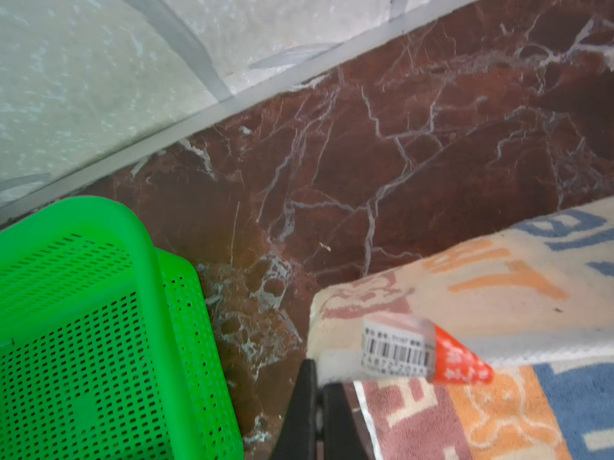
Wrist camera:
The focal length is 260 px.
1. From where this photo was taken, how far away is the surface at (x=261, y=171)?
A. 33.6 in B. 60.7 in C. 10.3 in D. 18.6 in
C
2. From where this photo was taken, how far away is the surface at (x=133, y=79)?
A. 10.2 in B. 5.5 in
A
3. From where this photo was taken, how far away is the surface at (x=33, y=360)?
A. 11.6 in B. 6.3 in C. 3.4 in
A
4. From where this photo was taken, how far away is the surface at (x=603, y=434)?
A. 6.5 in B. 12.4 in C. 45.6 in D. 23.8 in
A
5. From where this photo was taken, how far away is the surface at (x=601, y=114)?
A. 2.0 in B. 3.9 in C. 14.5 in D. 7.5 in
D
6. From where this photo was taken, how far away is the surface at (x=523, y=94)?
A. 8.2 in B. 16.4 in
A
